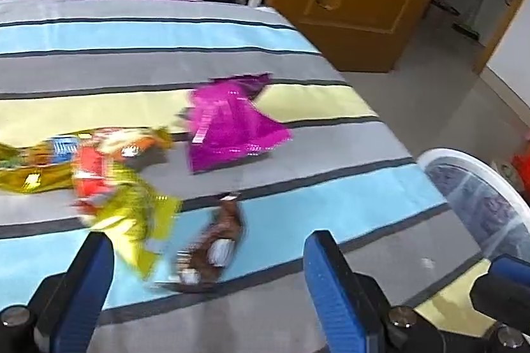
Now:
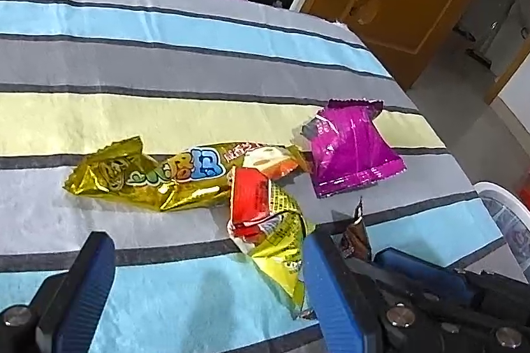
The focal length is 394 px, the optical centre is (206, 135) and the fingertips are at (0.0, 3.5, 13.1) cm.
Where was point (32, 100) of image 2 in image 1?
out of view
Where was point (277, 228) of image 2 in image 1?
[112, 201]
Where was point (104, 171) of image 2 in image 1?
out of view
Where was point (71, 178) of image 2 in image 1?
out of view
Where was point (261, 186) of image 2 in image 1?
[97, 163]
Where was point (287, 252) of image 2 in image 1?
[125, 223]
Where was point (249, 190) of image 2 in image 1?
[87, 169]
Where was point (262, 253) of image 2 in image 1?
[102, 225]
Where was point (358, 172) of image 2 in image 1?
[233, 146]
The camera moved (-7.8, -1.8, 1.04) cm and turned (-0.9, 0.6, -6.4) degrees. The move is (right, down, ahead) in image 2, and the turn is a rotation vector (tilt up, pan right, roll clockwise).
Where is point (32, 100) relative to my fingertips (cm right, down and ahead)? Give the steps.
Match in image 1: out of view, so can't triangulate
Estimated depth ≈ 19.6 cm
Right of the camera ≈ -9.3 cm
Down from the camera ≈ -1.9 cm
Offset = (right, down, depth) − fingertips = (-9.3, -1.9, 19.6) − (0.0, 3.5, 13.1) = (-9.3, -5.4, 6.5) cm
Is that point where the fingertips would close? no
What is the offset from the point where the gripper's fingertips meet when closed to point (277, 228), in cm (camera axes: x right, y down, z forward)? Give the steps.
Match in image 1: (112, 201)
Lens distortion: small
Without the rotation = (112, 201) rotated by (0.9, -0.6, 6.4) degrees = (101, 184)
Disparity in x = 101 − 277 = -176 px
Pixels from centre = 101 − 206 = -105 px
Depth = (focal length × move right − pixels from centre × move ahead) ÷ disparity = (394 × (-7.8) − (-105) × 1.04) ÷ (-176) = (-3073.2 − (-109.2)) ÷ (-176) = -2964 ÷ (-176) = 16.8 cm
Right of the camera ≈ 3.1 cm
Down from the camera ≈ 4.1 cm
Offset = (right, down, depth) − fingertips = (3.1, 4.1, 16.8) − (0.0, 3.5, 13.1) = (3.1, 0.6, 3.7) cm
Is that point where the fingertips would close? no
